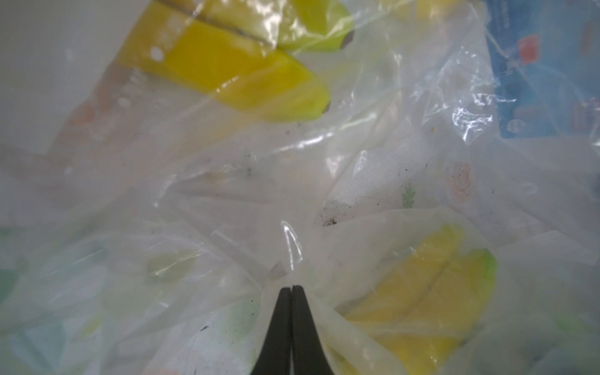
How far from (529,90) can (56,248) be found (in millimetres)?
424

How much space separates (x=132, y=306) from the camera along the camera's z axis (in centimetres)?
12.1

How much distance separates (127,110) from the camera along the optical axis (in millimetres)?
112

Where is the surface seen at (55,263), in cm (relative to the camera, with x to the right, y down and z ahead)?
(-12.0, 3.9, 10.6)

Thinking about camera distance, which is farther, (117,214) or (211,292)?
(211,292)

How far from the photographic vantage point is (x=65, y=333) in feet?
0.36

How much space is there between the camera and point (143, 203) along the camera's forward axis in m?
0.12

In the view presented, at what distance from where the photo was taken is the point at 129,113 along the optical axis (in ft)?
0.37

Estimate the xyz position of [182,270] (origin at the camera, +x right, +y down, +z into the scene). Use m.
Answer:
(-0.070, 0.052, 0.132)

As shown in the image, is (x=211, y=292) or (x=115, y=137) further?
(x=211, y=292)

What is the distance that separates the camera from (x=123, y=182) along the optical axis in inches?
4.53

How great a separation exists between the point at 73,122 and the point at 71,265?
0.224ft

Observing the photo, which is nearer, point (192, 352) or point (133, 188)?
point (133, 188)

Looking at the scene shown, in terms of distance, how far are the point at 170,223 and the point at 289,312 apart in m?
0.09

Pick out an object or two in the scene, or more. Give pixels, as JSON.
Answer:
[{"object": "banana", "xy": [422, 292]}]

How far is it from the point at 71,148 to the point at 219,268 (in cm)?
10.1

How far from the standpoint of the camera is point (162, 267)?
12.7cm

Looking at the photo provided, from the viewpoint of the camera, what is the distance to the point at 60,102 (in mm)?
101
